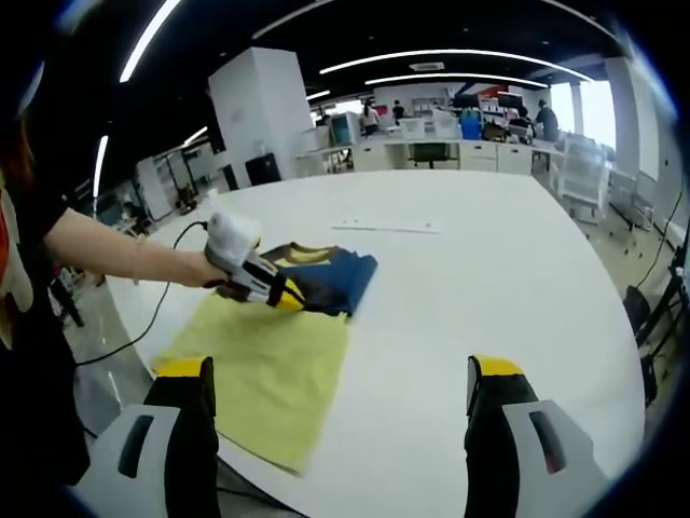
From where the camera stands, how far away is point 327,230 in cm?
63.0

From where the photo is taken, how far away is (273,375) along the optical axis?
28.2 centimetres

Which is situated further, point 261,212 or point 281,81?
point 281,81

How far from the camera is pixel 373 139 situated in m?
2.379

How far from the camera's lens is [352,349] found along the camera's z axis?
0.302 m

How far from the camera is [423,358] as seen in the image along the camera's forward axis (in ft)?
0.855

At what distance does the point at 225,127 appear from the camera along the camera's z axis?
273.2cm

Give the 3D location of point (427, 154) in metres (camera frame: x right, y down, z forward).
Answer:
(1.202, -1.456, 2.773)

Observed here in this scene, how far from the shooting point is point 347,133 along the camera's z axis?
2217 mm

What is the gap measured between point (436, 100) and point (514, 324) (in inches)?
289.68

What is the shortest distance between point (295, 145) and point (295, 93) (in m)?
0.921

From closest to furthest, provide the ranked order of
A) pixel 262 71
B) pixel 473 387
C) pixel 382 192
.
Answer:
pixel 473 387, pixel 382 192, pixel 262 71

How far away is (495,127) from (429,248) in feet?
7.133

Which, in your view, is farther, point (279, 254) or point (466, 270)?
point (279, 254)

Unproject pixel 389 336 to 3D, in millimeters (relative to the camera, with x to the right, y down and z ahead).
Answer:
(69, 108, 306)

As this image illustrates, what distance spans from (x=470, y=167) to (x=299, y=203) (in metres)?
1.893

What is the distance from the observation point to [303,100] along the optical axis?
290.2cm
